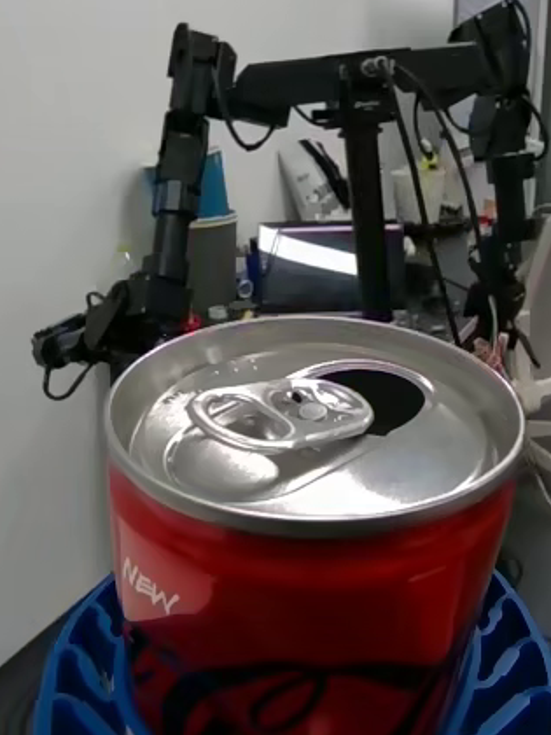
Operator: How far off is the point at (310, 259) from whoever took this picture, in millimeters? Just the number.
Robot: 1667
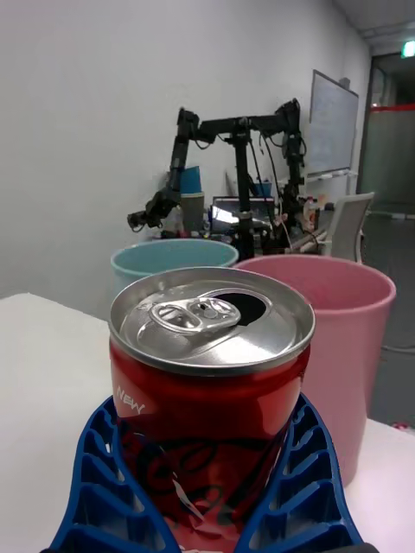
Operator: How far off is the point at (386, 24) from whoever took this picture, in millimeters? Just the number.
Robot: 4660
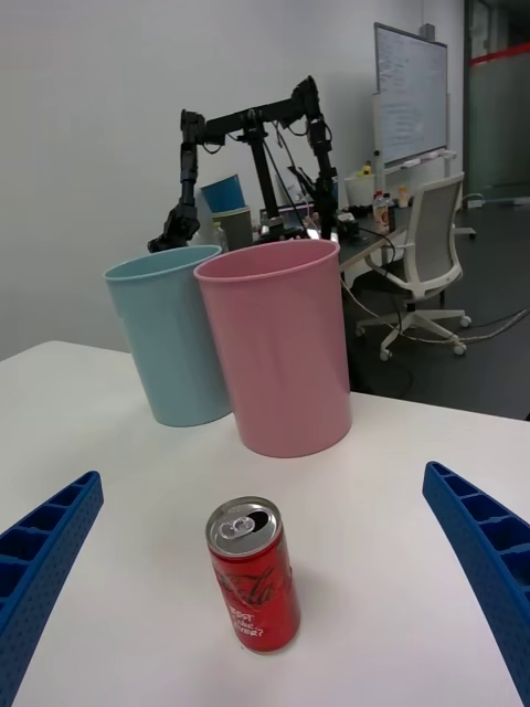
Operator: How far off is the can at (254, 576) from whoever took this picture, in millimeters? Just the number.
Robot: 273
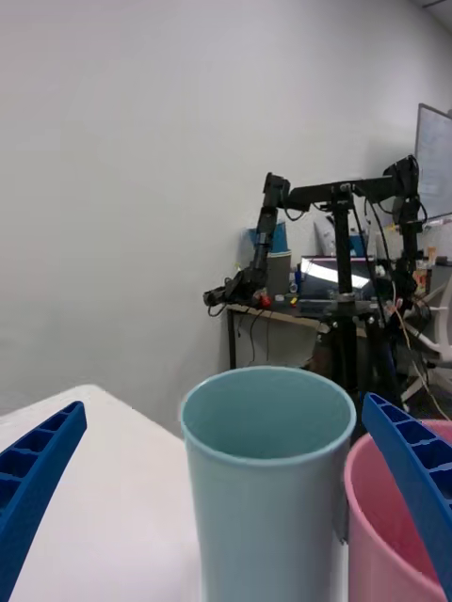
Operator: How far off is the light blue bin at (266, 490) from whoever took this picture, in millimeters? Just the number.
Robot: 282
